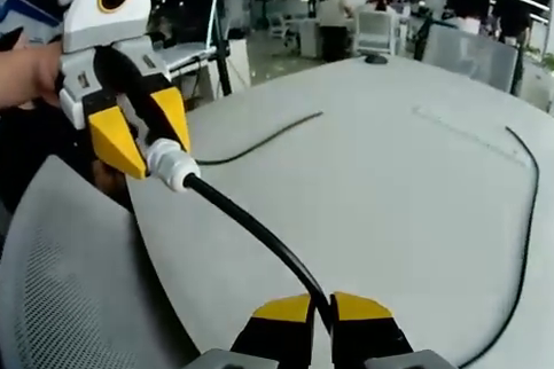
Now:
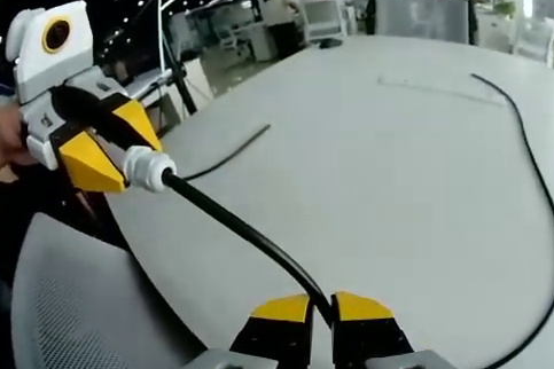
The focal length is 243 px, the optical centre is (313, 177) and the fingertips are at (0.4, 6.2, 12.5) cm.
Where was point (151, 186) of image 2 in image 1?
[172, 186]
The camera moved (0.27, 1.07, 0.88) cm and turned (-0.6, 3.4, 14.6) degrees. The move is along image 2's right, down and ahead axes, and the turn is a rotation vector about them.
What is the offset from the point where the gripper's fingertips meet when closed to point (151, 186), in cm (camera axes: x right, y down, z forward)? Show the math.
Match in image 1: (172, 186)
Lens distortion: too large to triangulate
Depth by eye ≈ 9.4 cm
Right of the camera ≈ -7.5 cm
Down from the camera ≈ 0.4 cm
Offset = (right, down, depth) - fingertips = (-7.5, 0.4, 9.4) - (0.4, 6.2, 12.5) = (-7.9, -5.8, -3.1) cm
Is that point where the fingertips would close? no
